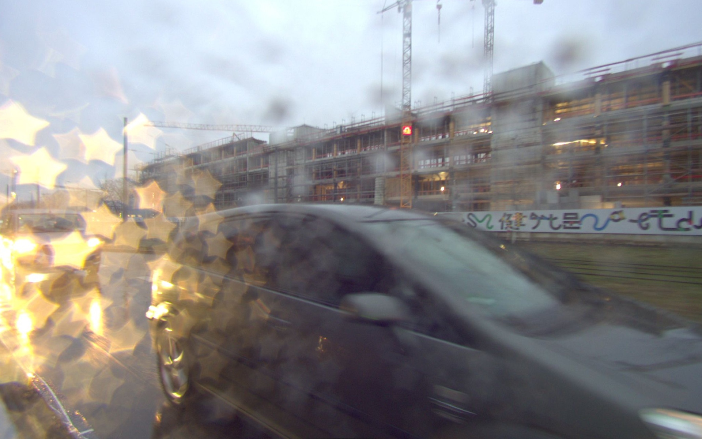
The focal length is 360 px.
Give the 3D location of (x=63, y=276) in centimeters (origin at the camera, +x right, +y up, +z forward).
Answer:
(-705, -142, 911)

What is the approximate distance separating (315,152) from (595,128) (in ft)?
141

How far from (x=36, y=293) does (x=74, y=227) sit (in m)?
3.09

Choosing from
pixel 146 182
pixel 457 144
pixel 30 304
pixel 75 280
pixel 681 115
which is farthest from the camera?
pixel 457 144

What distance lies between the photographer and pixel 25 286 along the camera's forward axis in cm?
831

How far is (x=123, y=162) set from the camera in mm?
29753

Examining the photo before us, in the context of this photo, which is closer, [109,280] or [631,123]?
[109,280]

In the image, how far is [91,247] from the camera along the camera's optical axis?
9.42m

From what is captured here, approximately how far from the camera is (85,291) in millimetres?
7516

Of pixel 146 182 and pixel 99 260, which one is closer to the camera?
pixel 99 260

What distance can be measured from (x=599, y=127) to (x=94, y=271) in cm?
4413

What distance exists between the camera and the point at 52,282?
8.83 m

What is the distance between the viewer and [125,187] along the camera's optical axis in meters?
29.7

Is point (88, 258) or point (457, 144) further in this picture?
point (457, 144)

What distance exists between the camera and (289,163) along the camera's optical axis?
71862 millimetres

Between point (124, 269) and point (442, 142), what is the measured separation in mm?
44833

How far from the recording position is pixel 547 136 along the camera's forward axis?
43.1m

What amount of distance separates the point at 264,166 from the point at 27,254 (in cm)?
7042

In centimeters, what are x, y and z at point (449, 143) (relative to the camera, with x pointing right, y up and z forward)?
(1392, 969, 4867)

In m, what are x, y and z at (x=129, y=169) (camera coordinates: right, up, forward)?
(-17.84, 3.87, 30.12)

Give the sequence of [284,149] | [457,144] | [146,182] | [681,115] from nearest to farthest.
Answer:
[146,182], [681,115], [457,144], [284,149]

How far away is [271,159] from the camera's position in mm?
75142

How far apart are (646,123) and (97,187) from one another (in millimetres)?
55071
